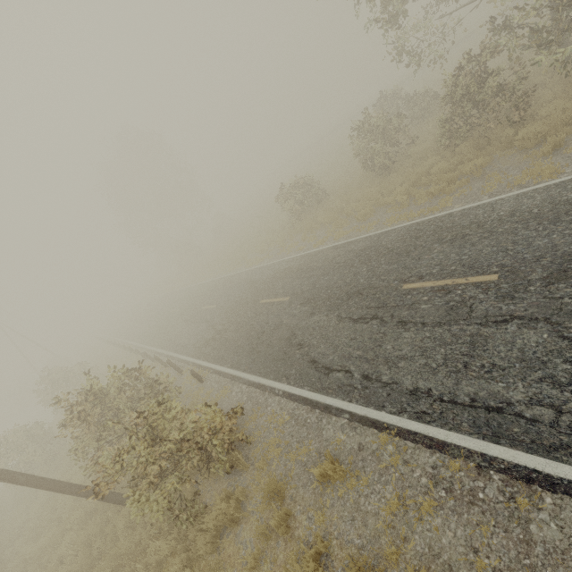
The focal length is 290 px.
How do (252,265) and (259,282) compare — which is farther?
(252,265)

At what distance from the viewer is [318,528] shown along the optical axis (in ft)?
16.6

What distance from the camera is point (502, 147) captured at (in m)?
10.9

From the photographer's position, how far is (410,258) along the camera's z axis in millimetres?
8766

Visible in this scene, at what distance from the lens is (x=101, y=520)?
8898mm

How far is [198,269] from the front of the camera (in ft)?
106

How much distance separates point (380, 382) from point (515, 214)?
5.64m

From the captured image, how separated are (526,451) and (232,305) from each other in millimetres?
13621

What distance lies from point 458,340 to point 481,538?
3144 mm

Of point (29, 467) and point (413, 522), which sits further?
point (29, 467)

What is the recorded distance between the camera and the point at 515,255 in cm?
640

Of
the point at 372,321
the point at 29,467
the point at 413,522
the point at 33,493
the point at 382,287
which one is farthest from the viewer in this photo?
the point at 29,467

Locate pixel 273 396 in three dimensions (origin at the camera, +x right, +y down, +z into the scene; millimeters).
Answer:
(-384, 3268, 8469)

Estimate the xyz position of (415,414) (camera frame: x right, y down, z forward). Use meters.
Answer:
(2.41, 2.39, 5.33)

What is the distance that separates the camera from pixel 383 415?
5.72 metres

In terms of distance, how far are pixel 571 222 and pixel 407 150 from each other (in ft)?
39.3

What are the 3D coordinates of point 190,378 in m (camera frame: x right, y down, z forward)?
(-4.28, 4.16, 12.86)

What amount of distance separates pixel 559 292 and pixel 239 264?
63.8 feet

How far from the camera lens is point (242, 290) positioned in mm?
16797

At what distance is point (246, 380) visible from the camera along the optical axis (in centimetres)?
986

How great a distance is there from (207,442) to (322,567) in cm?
336

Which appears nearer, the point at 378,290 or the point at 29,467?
the point at 378,290

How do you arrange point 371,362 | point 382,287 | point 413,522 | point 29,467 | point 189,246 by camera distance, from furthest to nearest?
point 189,246 > point 29,467 > point 382,287 > point 371,362 > point 413,522
